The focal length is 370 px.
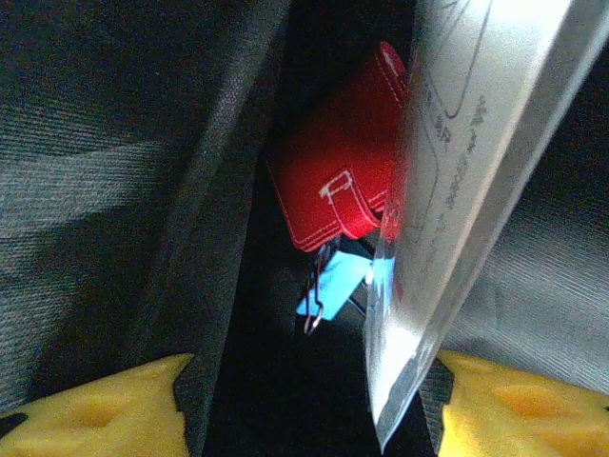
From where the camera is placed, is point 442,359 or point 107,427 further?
point 442,359

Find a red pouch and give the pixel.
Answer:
(338, 181)

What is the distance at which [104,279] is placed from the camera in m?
0.083

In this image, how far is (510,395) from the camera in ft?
0.232

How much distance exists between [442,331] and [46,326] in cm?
7.7

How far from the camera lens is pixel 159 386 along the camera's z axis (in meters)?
0.072

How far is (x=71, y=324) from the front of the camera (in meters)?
0.077

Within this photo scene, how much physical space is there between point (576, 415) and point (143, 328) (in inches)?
3.64

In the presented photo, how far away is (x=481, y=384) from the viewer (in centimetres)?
7.1

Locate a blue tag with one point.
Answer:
[333, 281]

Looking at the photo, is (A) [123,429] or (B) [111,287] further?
(B) [111,287]

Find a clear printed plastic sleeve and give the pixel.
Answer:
(457, 190)

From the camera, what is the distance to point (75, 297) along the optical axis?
0.078m

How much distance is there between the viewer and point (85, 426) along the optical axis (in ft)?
0.208

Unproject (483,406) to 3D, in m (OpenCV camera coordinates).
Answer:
(0.031, 0.031, 0.064)

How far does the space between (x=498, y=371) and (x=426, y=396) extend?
21 millimetres

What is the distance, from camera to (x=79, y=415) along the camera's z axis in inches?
2.66

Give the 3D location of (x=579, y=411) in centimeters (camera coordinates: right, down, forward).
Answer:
(4.5, 3.1, 6.1)

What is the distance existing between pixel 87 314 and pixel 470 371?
8.3cm

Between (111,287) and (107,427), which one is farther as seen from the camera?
(111,287)
